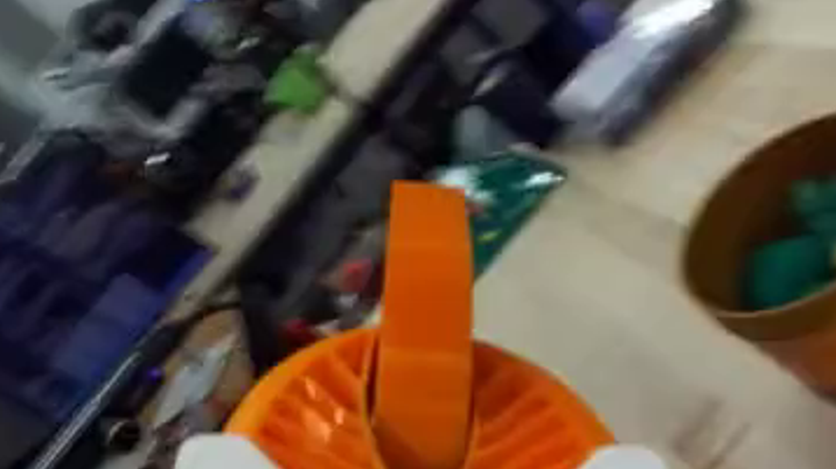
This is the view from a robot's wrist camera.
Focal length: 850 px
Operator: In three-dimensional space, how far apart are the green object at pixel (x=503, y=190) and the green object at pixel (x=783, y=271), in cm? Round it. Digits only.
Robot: 50
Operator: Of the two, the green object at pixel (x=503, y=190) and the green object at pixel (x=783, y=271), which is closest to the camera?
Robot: green object at pixel (x=783, y=271)
